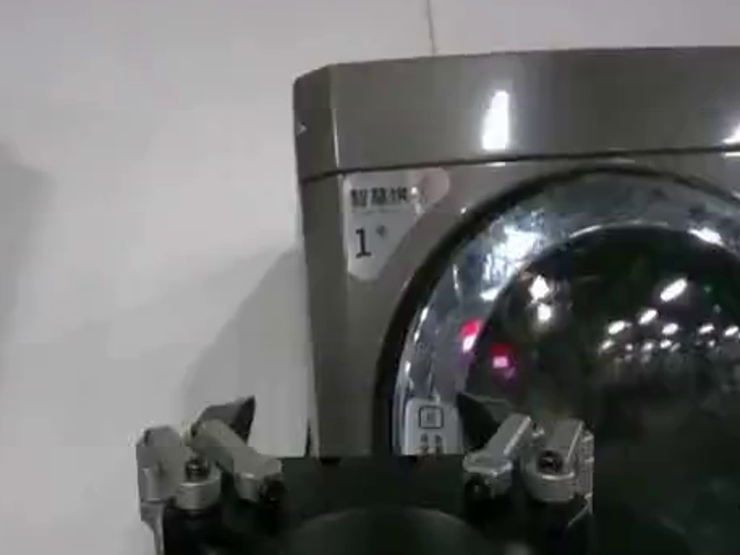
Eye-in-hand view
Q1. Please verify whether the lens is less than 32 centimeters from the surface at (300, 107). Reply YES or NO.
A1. NO.

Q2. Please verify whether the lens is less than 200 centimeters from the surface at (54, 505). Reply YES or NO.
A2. YES.

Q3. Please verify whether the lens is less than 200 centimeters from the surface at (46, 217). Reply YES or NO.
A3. YES.

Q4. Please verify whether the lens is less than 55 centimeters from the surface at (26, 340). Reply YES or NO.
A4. NO.

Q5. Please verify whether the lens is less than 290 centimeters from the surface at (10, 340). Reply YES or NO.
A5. YES.

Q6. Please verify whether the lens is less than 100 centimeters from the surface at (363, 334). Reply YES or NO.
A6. YES.

